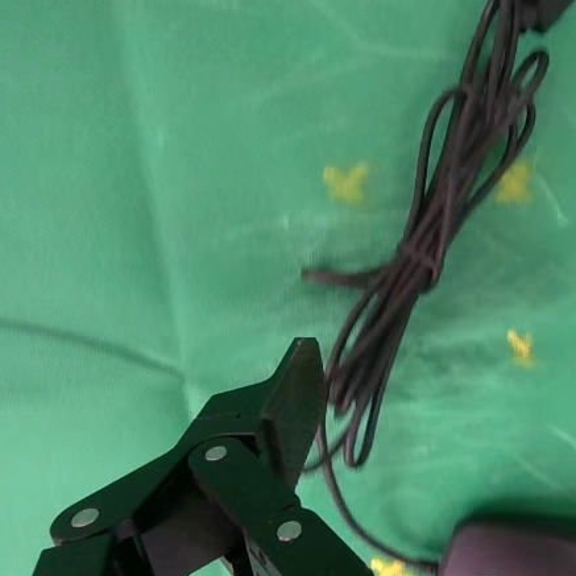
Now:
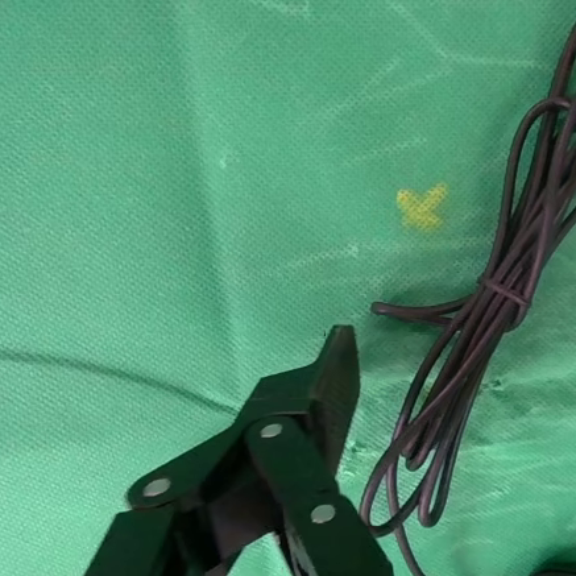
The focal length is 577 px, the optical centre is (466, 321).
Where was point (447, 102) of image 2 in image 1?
[366, 88]
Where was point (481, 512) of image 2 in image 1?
[409, 465]
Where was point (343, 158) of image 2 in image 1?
[271, 138]
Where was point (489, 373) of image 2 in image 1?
[410, 334]
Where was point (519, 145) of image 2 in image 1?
[432, 128]
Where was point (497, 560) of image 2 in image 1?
[426, 513]
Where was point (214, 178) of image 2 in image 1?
[152, 155]
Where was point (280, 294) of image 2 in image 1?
[216, 262]
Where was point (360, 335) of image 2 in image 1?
[292, 300]
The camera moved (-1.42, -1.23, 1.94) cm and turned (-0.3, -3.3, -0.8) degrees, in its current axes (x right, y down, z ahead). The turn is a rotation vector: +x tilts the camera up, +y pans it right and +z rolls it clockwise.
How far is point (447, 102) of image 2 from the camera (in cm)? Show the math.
Match in image 1: (366, 88)
Lens distortion: small
With the camera's turn undone = (366, 88) rotated by (0.3, 3.3, 0.8) degrees = (403, 85)
Parallax in x = 403 - 447 = -44 px
Pixels from centre = 403 - 466 = -63 px
Depth = (focal length * move right - pixels from centre * move ahead) / parallax = (577 * (-1.42) - (-63) * 1.94) / (-44) = (-819.34 - (-122.22)) / (-44) = -697.12 / (-44) = 15.8 cm
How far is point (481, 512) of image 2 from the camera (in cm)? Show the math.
Match in image 1: (409, 465)
Lens distortion: small
With the camera's turn undone = (409, 465) rotated by (0.3, 3.3, 0.8) degrees = (440, 461)
Parallax in y = 461 - 512 = -51 px
Pixels from centre = 461 - 321 = 140 px
Depth = (focal length * move down - pixels from centre * move ahead) / parallax = (577 * (-1.23) - 140 * 1.94) / (-51) = (-709.71 - 271.6) / (-51) = -981.31 / (-51) = 19.2 cm
